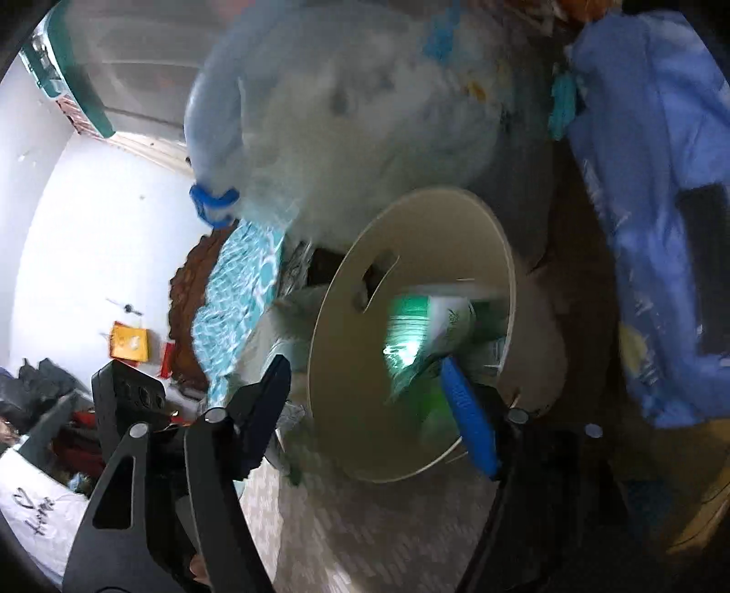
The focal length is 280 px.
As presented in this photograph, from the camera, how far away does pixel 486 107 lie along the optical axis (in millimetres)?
226

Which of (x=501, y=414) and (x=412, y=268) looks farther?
(x=412, y=268)

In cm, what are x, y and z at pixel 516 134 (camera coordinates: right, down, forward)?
(18.0, -19.0, 26.3)

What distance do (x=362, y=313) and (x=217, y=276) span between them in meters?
2.056

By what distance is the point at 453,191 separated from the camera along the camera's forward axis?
159 mm

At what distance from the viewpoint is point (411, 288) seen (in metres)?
0.287

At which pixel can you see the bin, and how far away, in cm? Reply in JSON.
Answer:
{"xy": [433, 236], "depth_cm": 23.0}

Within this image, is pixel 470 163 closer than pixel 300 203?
Yes

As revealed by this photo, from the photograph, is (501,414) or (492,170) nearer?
(501,414)

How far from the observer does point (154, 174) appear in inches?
74.37

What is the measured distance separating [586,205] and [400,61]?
0.268 metres

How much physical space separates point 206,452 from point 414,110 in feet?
0.767

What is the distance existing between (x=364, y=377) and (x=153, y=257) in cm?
255.6

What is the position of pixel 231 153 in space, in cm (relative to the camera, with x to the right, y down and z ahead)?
(-11.5, -12.0, 20.2)

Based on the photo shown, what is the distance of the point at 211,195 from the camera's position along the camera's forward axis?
0.800 ft

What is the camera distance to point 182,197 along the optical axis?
206.0 cm

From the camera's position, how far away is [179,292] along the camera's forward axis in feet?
6.763

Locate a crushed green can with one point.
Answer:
[424, 337]

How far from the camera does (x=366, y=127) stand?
17.2 cm
